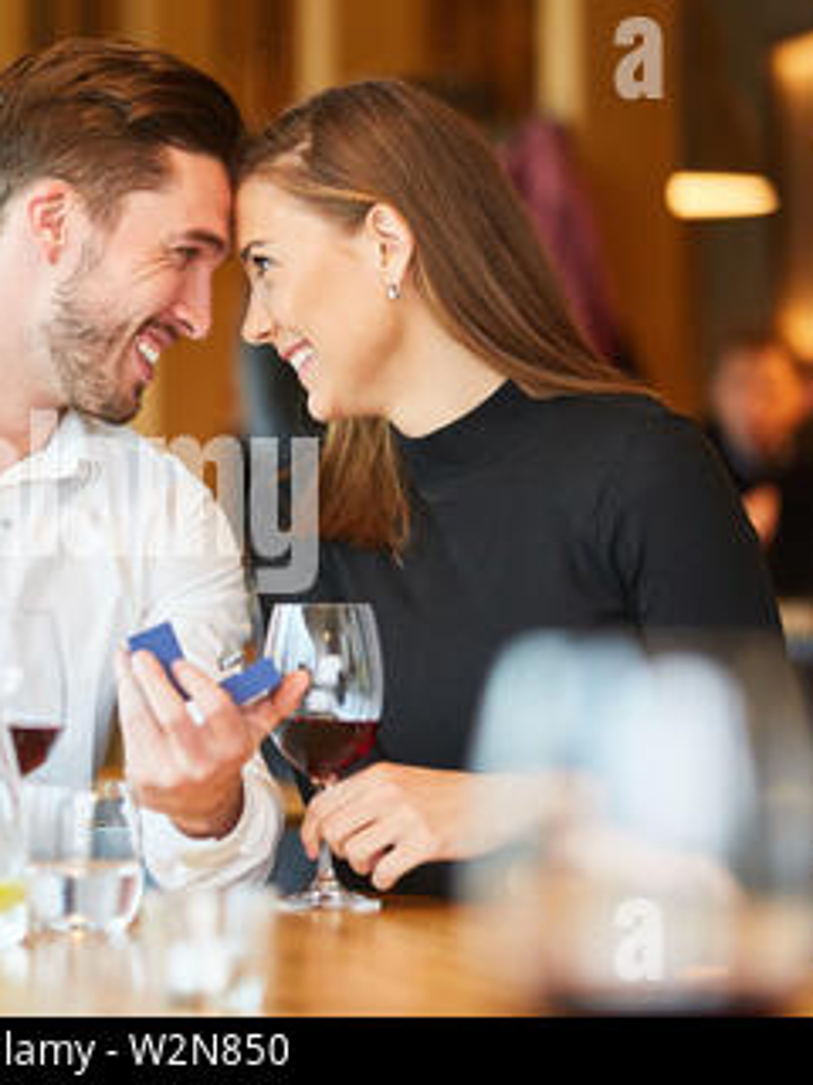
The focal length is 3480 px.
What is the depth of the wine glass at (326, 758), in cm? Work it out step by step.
Edges: (322, 603), (322, 909)
Actual size ≈ 20.6 cm
Apparent size = 909 - 603 = 306 px
Distance from the camera = focal length * actual size / apparent size = 3480 * 20.6 / 306 = 234.3 cm
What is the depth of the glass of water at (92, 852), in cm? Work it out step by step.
Edges: (84, 790), (84, 935)
Actual size ≈ 9.1 cm
Apparent size = 935 - 790 = 145 px
Distance from the camera = focal length * actual size / apparent size = 3480 * 9.1 / 145 = 218.4 cm
